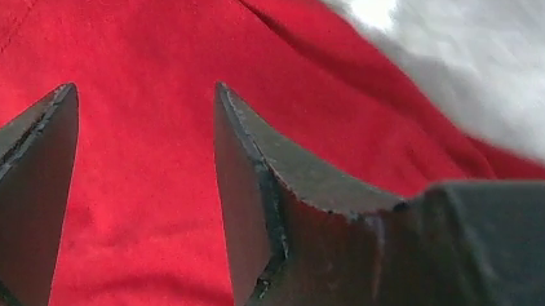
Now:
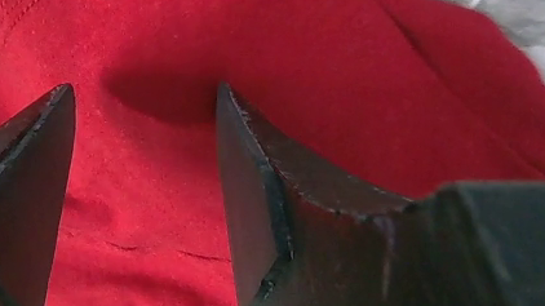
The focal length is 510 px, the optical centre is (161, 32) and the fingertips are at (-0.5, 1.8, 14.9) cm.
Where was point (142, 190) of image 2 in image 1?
[121, 190]
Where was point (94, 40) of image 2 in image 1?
[54, 65]
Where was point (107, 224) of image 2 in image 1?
[91, 224]
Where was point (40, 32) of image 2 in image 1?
[13, 67]
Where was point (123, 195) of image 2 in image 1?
[103, 196]
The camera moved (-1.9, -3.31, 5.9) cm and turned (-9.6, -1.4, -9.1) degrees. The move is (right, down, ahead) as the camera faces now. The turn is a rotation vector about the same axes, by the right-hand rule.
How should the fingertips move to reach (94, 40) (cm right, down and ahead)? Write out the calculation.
Same point in image 1: (54, 65)
Lens distortion: small
With the camera's turn undone = (54, 65) rotated by (9.6, 1.4, 9.1) degrees = (69, -37)
Disparity in y = -37 − 40 = -77 px
Pixels from centre = -37 − 32 = -69 px
Depth = (focal length × move down − pixels from centre × move ahead) ÷ disparity = (510 × (-3.31) − (-69) × 5.9) ÷ (-77) = (-1688.1 − (-407.1)) ÷ (-77) = -1281 ÷ (-77) = 16.6 cm
Right of the camera = (x − centre x) × depth ÷ focal length = (94 − 161) × 16.6 ÷ 510 = -2.2 cm
Down from the camera = (y − centre y) × depth ÷ focal length = (40 − 32) × 16.6 ÷ 510 = 0.3 cm
Offset = (right, down, depth) − fingertips = (-2.2, 0.3, 16.6) − (-0.5, 1.8, 14.9) = (-1.7, -1.5, 1.7) cm
Between the fingers? no
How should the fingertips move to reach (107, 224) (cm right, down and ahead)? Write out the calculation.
Same point in image 1: (91, 224)
Lens distortion: small
With the camera's turn undone = (91, 224) rotated by (9.6, 1.4, 9.1) degrees = (85, 120)
Disparity in y = 120 − 224 = -104 px
Pixels from centre = 120 − 32 = 88 px
Depth = (focal length × move down − pixels from centre × move ahead) ÷ disparity = (510 × (-3.31) − 88 × 5.9) ÷ (-104) = (-1688.1 − 519.2) ÷ (-104) = -2207.3 ÷ (-104) = 21.2 cm
Right of the camera = (x − centre x) × depth ÷ focal length = (107 − 161) × 21.2 ÷ 510 = -2.2 cm
Down from the camera = (y − centre y) × depth ÷ focal length = (224 − 32) × 21.2 ÷ 510 = 8.0 cm
Offset = (right, down, depth) − fingertips = (-2.2, 8.0, 21.2) − (-0.5, 1.8, 14.9) = (-1.7, 6.2, 6.3) cm
Between the fingers? no
